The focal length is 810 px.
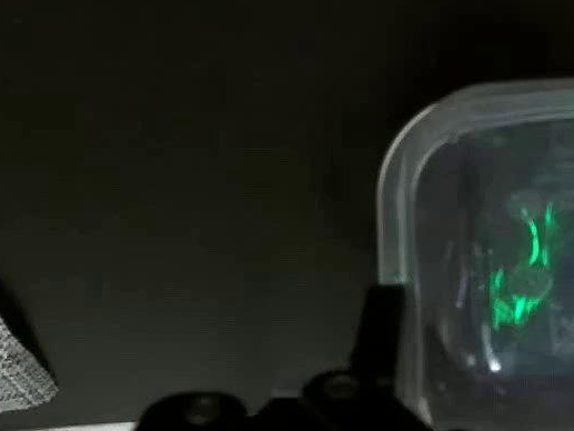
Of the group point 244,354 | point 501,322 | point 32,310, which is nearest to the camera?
point 501,322

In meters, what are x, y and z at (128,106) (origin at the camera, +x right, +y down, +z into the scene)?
(-0.043, -0.030, 0.242)

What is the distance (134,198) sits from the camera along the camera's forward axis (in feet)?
0.908

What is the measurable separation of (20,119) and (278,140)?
7.1cm

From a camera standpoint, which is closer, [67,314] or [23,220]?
[23,220]

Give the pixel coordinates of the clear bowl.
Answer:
(573, 180)

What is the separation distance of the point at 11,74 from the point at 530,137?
5.55 inches

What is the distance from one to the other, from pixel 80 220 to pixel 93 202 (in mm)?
12

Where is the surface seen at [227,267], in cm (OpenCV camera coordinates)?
(-2.1, 1.9, 30.8)

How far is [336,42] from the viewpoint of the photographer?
0.718 feet

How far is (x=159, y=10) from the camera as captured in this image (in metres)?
0.213

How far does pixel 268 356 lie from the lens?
0.368m

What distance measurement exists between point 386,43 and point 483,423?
0.359ft

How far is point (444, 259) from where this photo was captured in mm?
163

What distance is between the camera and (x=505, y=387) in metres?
0.153

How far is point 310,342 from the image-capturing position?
1.174 ft

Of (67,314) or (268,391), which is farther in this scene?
(268,391)

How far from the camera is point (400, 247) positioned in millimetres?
164
